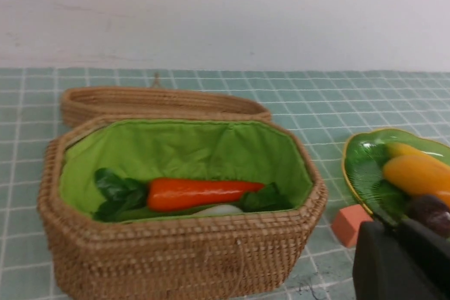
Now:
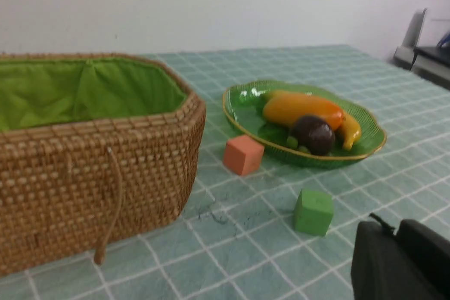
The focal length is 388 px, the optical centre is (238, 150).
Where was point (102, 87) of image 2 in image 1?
[237, 143]
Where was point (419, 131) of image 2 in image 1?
out of view
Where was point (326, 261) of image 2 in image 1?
out of view
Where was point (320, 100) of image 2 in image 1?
[449, 172]
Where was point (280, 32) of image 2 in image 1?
[421, 56]
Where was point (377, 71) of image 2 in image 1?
out of view
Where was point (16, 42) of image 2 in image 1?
[167, 53]
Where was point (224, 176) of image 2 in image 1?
[330, 245]
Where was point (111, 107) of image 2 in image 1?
[241, 160]
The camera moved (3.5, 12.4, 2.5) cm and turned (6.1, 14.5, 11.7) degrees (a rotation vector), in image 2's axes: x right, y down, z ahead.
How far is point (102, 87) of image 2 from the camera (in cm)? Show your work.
Same point in image 1: (237, 143)
Lens distortion: small
Without the rotation = (237, 143) rotated by (-6.1, -14.5, -11.7) degrees = (140, 195)
Disparity in y = 195 - 87 = 108 px
Pixels from centre = 195 - 150 = 45 px
Depth = (focal length × move down - pixels from centre × move ahead) / disparity = (388 × 12.4 - 45 × 2.5) / 108 = (4811.2 - 112.5) / 108 = 4698.7 / 108 = 43.5 cm
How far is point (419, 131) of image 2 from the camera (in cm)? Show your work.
Same point in image 1: out of view, so can't triangulate
Depth ≈ 68.0 cm
